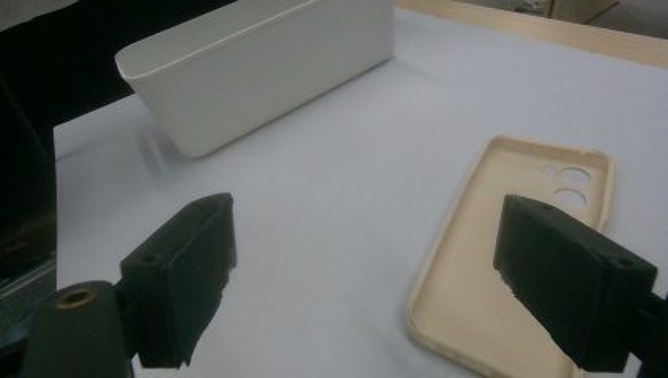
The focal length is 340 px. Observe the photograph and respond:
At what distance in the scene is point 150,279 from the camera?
6.2cm

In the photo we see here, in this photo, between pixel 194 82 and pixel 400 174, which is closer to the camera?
pixel 400 174

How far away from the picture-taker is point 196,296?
2.86 inches

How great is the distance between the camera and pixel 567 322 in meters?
0.072

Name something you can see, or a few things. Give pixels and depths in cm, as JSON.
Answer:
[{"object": "beige case", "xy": [487, 314], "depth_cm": 18.1}, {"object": "bin", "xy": [260, 71], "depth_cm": 31.5}]

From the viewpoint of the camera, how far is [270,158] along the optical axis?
1.030 ft

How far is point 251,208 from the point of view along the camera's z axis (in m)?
0.274

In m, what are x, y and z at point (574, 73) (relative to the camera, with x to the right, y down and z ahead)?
(0.220, -0.106, 0.311)

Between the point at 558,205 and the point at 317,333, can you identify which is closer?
the point at 317,333

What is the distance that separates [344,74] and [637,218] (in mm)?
276

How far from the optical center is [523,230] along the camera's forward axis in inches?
3.40

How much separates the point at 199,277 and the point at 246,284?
161 mm

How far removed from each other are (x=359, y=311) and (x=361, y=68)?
0.892 ft

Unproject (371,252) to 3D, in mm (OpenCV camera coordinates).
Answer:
(24, 42, 223)

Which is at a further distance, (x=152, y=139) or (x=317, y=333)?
(x=152, y=139)

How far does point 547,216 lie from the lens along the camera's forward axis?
0.081 meters

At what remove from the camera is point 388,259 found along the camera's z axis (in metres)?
0.217

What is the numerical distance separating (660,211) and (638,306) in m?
0.193
